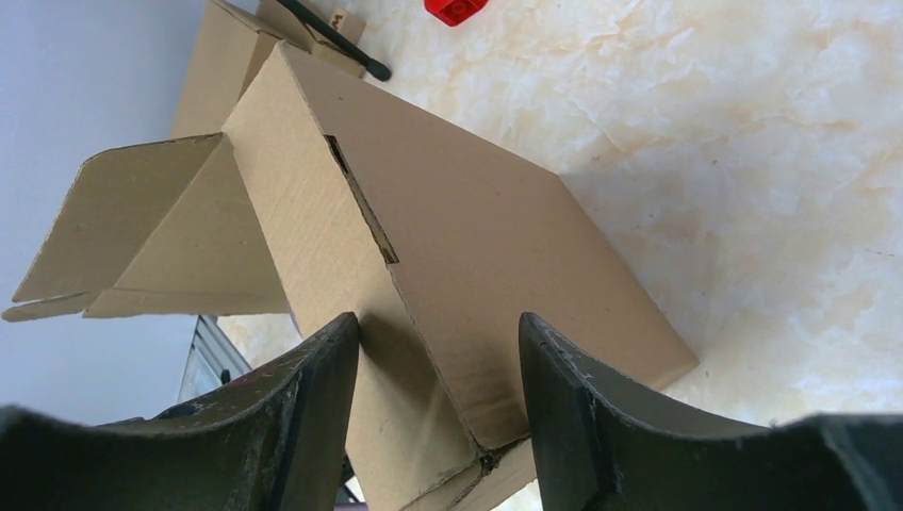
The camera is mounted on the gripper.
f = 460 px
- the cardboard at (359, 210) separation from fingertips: 0.045 m
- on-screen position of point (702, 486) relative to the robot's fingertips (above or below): below
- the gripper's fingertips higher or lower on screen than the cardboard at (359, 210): lower
